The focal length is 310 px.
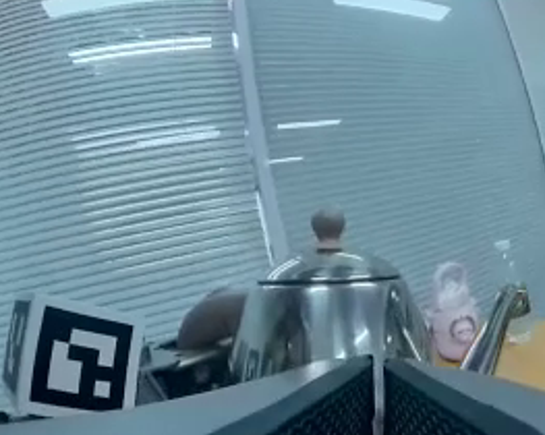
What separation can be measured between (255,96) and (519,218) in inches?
37.85

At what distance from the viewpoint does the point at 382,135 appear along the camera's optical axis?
0.816m

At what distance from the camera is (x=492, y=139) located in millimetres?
875

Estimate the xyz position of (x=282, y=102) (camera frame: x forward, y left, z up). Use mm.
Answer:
(784, -17, 291)

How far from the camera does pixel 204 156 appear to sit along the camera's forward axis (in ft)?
2.481

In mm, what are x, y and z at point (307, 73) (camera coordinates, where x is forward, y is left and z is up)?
(797, -79, 385)

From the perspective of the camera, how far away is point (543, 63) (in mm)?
961

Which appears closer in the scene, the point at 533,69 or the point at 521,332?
the point at 521,332

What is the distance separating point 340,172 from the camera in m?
0.793

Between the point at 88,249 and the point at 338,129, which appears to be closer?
the point at 88,249

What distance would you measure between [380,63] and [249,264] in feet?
2.223

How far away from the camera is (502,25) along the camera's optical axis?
0.933 metres

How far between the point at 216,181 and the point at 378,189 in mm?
413

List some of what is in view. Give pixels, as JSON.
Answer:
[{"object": "kettle", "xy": [322, 305]}]

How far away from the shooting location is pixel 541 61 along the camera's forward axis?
0.962 metres

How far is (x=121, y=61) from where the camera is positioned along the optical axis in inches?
29.29

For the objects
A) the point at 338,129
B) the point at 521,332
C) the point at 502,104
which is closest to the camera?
the point at 521,332

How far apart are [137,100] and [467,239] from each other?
98.8 centimetres
